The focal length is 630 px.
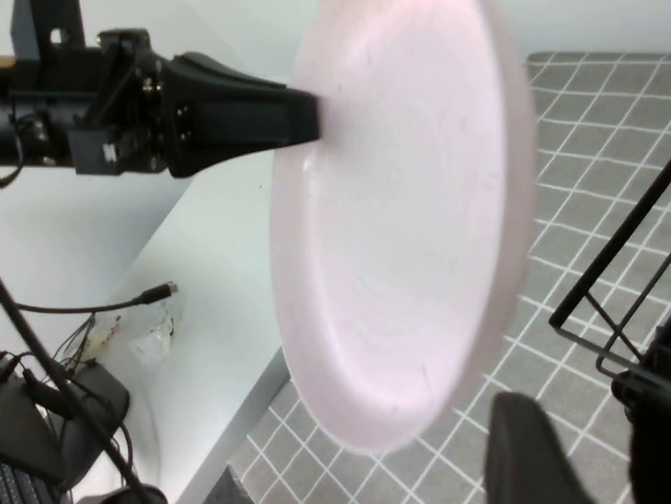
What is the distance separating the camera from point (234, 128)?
12.22 inches

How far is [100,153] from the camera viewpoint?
0.951 ft

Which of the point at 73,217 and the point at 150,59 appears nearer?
the point at 150,59

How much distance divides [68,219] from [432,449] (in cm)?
75.2

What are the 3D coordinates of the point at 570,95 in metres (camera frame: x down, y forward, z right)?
(-0.184, 0.693, 0.256)

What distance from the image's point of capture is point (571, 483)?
0.084m

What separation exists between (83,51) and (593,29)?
1.678 ft

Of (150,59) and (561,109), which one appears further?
(561,109)

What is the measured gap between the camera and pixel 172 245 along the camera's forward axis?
1032 mm

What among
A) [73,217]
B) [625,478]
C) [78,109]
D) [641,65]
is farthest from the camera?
[73,217]

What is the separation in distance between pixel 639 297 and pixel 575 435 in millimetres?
117

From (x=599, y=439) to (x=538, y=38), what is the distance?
44.2 centimetres

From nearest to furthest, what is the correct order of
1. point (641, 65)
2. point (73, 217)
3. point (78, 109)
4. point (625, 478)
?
point (78, 109) → point (625, 478) → point (641, 65) → point (73, 217)

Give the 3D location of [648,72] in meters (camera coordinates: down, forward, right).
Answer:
(-0.189, 0.630, 0.309)

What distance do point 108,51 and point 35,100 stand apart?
0.139ft

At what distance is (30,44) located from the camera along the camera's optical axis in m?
0.315

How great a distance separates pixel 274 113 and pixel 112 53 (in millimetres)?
86

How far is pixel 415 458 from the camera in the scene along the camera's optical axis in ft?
1.843

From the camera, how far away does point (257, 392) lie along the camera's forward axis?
2.271 ft

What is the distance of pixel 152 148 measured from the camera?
313mm

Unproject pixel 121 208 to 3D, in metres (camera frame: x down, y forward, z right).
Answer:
(-0.097, 1.085, -0.361)

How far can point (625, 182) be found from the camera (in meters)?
0.584
